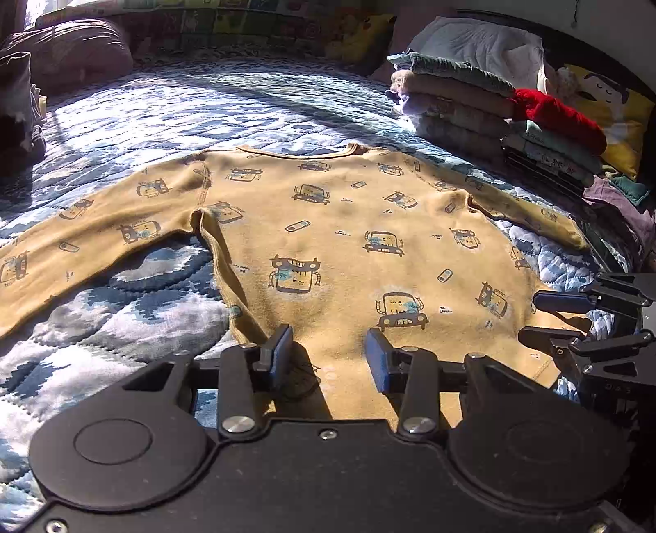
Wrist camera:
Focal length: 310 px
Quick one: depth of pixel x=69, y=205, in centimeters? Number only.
19.4

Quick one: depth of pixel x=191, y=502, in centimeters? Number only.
3.7

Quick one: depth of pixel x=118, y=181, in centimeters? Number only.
23.4

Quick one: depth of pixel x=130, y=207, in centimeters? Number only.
20.1

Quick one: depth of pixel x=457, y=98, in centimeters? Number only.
49.5

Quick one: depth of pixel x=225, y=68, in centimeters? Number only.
104.6

